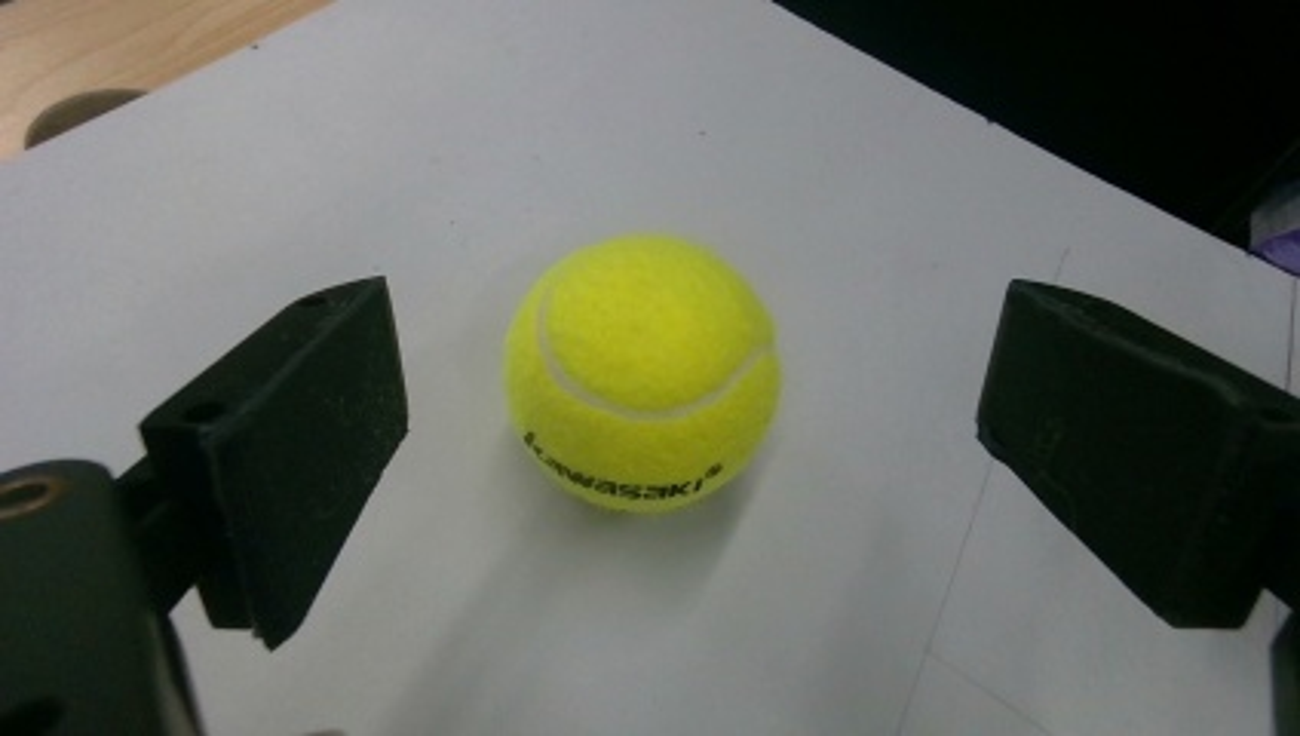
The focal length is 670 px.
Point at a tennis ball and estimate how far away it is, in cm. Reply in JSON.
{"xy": [642, 372], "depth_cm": 13.2}
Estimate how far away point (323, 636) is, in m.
0.15
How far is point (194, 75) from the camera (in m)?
0.23
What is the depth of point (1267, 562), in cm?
6.4
